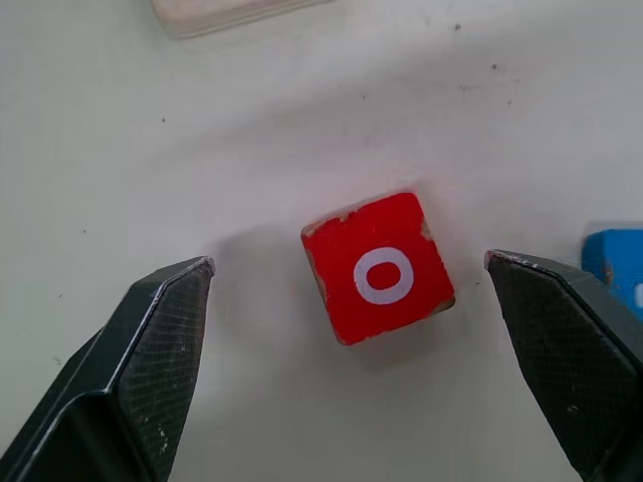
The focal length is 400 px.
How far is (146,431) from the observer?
0.063 m

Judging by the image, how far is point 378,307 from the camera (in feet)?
0.316

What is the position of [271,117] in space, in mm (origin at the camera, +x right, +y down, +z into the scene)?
(-13, -35, 114)

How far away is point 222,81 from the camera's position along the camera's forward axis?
0.115 metres

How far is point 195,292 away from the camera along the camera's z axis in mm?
87

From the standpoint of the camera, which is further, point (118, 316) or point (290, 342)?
point (290, 342)

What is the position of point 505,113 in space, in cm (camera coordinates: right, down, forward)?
(5.6, -3.8, 11.7)

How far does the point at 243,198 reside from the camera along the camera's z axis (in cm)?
11.0

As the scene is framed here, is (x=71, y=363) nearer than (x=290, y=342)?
Yes

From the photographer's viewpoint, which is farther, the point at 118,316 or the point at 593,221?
the point at 593,221

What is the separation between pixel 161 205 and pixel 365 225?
5.7 cm

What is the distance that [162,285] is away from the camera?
75mm

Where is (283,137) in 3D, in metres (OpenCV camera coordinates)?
(-0.010, -0.030, 0.116)

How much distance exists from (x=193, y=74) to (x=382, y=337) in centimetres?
9.2

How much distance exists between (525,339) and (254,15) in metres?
0.114

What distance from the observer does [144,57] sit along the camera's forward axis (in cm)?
11.6

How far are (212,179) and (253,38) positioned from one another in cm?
4.4

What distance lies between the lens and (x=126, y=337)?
63 millimetres

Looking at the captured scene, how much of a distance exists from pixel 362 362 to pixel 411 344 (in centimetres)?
1.3

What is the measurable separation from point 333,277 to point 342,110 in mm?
51

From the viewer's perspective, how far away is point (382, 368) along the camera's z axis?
102 millimetres
